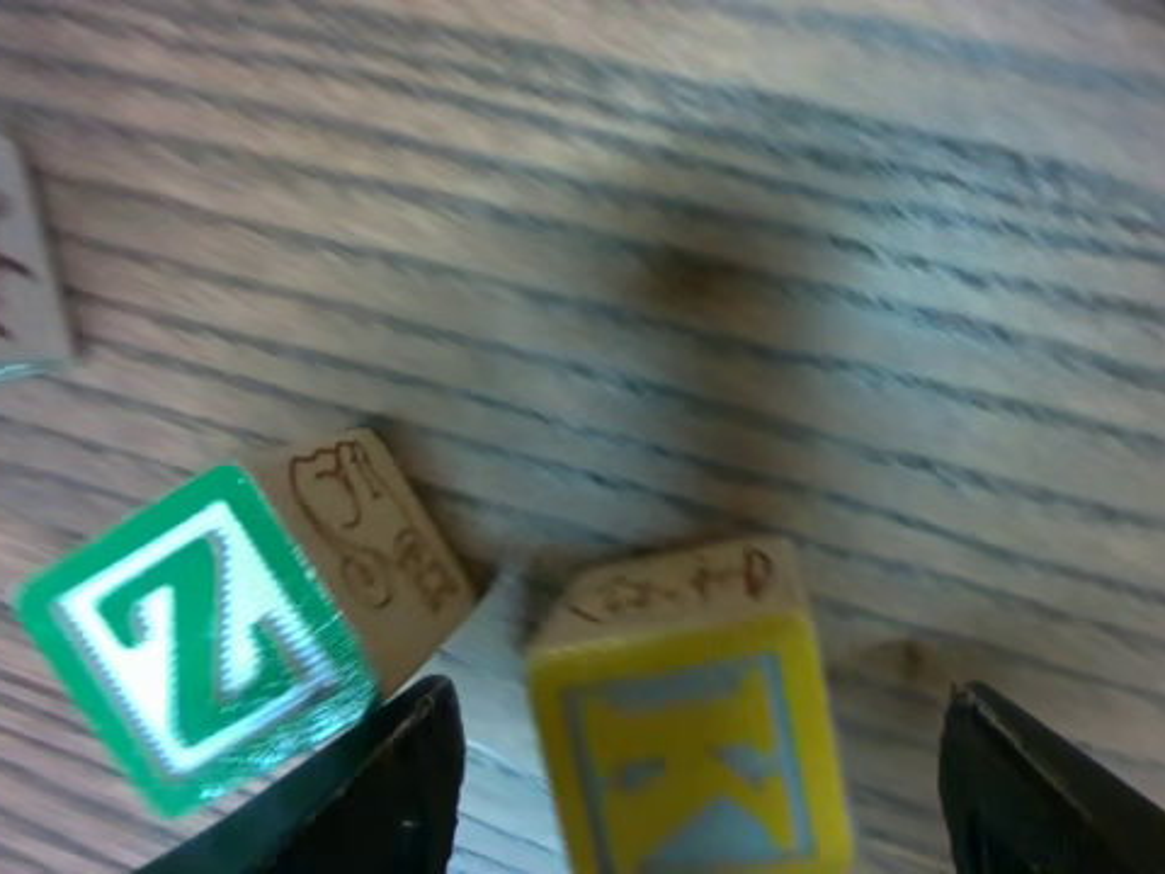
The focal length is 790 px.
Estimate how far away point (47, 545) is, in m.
0.11
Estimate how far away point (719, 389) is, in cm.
10.5
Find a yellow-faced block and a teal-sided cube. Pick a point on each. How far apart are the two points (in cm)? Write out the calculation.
Yellow-faced block: pixel (680, 693), depth ≈ 7.8 cm
Teal-sided cube: pixel (183, 617), depth ≈ 8.0 cm
Gap in the image plane ≈ 5.2 cm
Depth gap = 8.0 - 7.8 = 0.2 cm
Straight-line distance = √(gap in the image plane² + depth gap²) = √(5.2² + 0.2²) = 5.2 cm
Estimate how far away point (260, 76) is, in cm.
10.3
